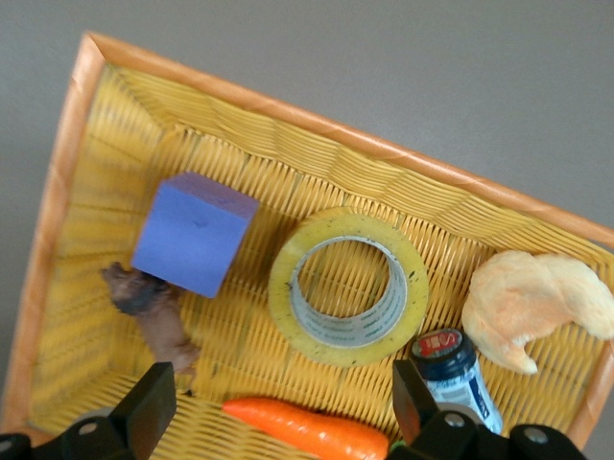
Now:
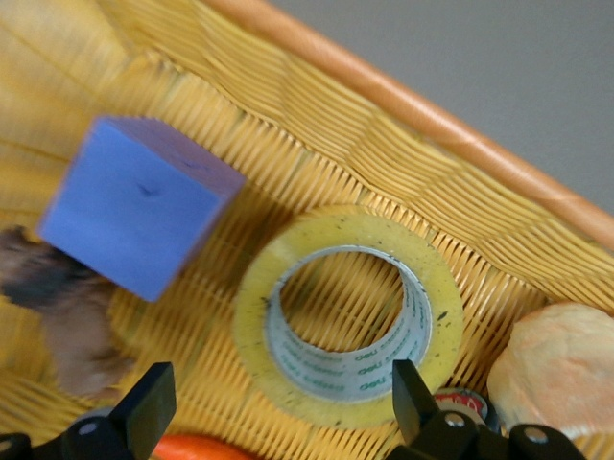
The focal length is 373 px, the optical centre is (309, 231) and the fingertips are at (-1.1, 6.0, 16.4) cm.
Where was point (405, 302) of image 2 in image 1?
[390, 271]
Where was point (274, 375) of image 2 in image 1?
[303, 335]
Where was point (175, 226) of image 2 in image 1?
[220, 245]
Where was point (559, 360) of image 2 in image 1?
[501, 292]
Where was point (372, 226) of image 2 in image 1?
[352, 221]
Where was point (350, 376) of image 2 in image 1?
[358, 330]
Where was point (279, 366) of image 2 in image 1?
[306, 329]
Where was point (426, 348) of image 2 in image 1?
[405, 298]
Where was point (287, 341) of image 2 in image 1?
[309, 313]
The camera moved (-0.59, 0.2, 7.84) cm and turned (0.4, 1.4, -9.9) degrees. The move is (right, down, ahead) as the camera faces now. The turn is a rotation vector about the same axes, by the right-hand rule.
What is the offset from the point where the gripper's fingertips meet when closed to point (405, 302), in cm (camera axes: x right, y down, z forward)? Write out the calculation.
In image 1: (390, 271)
Lens distortion: small
Corrected for the turn = (390, 271) rotated by (-0.4, -1.4, 9.9) degrees = (372, 286)
Parallax in x = 372 - 405 = -33 px
Pixels from centre = 372 - 309 = 63 px
Depth = (focal length * move right - pixels from centre * move ahead) / parallax = (373 * (-0.59) - 63 * 7.84) / (-33) = (-220.07 - 493.92) / (-33) = -713.99 / (-33) = 21.6 cm
Right of the camera = (x - centre x) * depth / focal length = (405 - 309) * 21.6 / 373 = 5.6 cm
Down from the camera = (y - centre y) * depth / focal length = (302 - 231) * 21.6 / 373 = 4.1 cm
From the fingertips = (right, down, depth) - fingertips = (5.6, 4.1, 21.6) - (-1.1, 6.0, 16.4) = (6.7, -1.9, 5.2) cm
Is that point where the fingertips would close? no
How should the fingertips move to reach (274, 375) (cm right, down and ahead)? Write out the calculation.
In image 1: (303, 335)
Lens distortion: small
Corrected for the turn = (303, 335) rotated by (-0.4, -1.4, 9.9) degrees = (276, 335)
Parallax in y = 335 - 375 = -40 px
Pixels from centre = 335 - 231 = 104 px
Depth = (focal length * move down - pixels from centre * move ahead) / parallax = (373 * 0.2 - 104 * 7.84) / (-40) = (74.6 - 815.36) / (-40) = -740.76 / (-40) = 18.5 cm
Right of the camera = (x - centre x) * depth / focal length = (274 - 309) * 18.5 / 373 = -1.7 cm
Down from the camera = (y - centre y) * depth / focal length = (375 - 231) * 18.5 / 373 = 7.1 cm
From the fingertips = (right, down, depth) - fingertips = (-1.7, 7.1, 18.5) - (-1.1, 6.0, 16.4) = (-0.6, 1.1, 2.1) cm
Is that point where the fingertips would close? no
